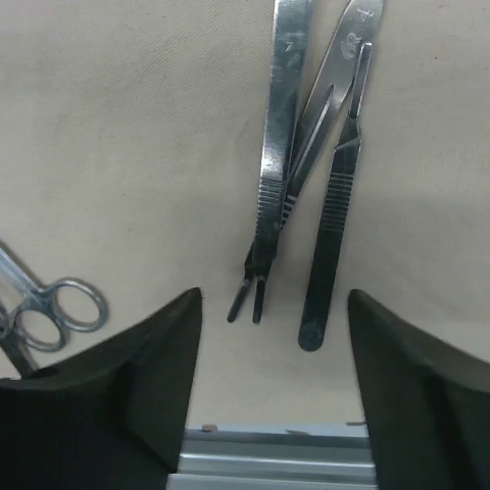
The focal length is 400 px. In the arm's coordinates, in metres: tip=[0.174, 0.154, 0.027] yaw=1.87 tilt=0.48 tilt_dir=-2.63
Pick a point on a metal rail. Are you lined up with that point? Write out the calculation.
Metal rail: at (271, 449)
Where the gripper would land: (280, 278)
Gap right in the picture ≈ -0.005 m
Gap up in the picture ≈ -0.108 m
Picture right, in the arm's axes = (cos(yaw), sin(yaw)) = (cos(1.87), sin(1.87)) = (-0.295, 0.956)
Picture up, in the arm's axes = (-sin(yaw), cos(yaw)) = (-0.956, -0.295)
Move = gap right × picture right + gap up × picture up = -0.005 × (-0.295, 0.956) + (-0.108) × (-0.956, -0.295) = (0.105, 0.027) m
Goal = tip + move = (0.174, 0.154) + (0.105, 0.027) = (0.279, 0.181) m
Length of the move = √(0.105² + 0.027²) = 0.108 m
Lined up (within 0.02 m)? 0.108 ≥ 0.02, so no
